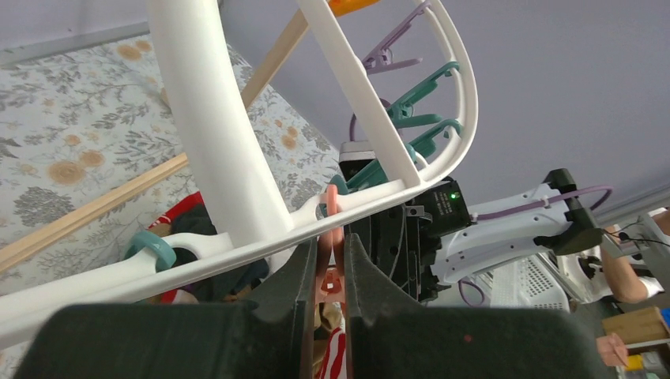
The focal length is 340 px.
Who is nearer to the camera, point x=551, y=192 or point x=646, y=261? Point x=551, y=192.
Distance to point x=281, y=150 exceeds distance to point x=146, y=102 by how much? 6.1 inches.
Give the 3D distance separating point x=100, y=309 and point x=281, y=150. 29.5 inches.
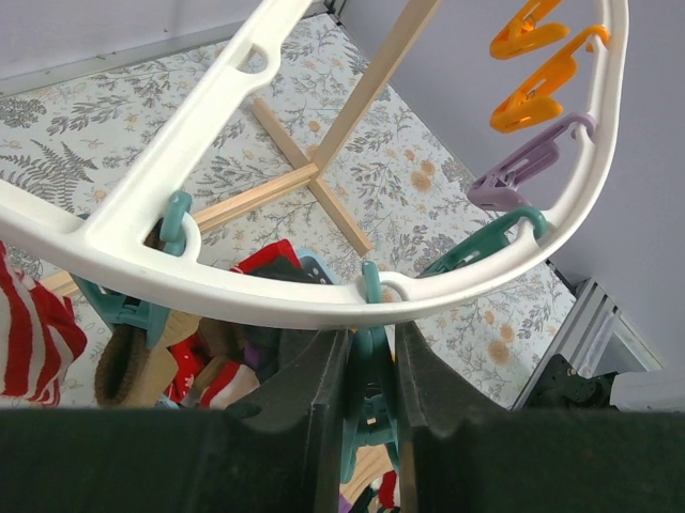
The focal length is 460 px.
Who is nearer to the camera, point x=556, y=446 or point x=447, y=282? Point x=556, y=446.
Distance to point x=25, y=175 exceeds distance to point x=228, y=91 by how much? 15.9 inches.
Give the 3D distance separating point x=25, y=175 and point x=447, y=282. 21.7 inches.
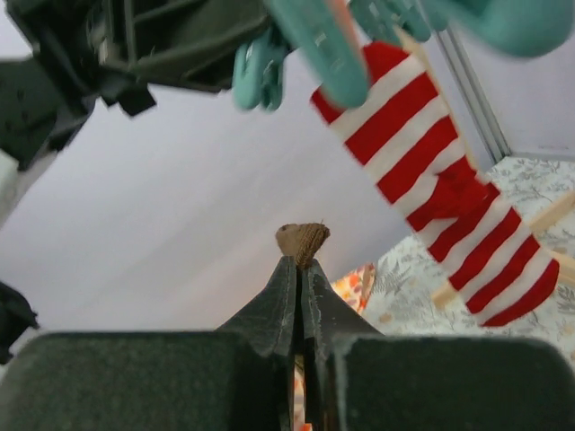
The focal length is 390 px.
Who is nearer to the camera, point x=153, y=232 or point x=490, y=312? Point x=490, y=312.
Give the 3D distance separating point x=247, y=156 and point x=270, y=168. 1.9 inches.
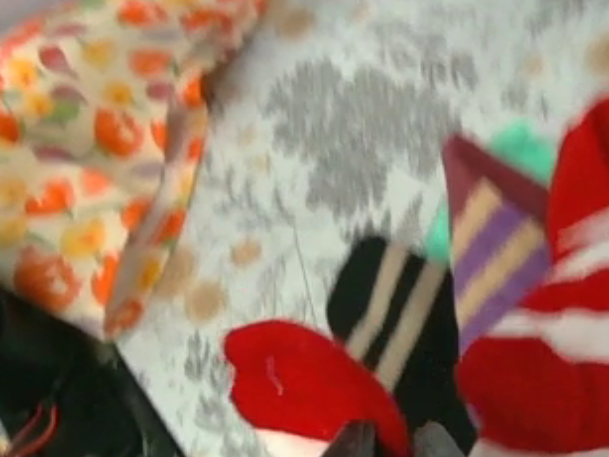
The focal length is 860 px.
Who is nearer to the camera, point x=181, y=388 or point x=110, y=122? Point x=181, y=388.
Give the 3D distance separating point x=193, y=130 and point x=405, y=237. 7.7 inches.
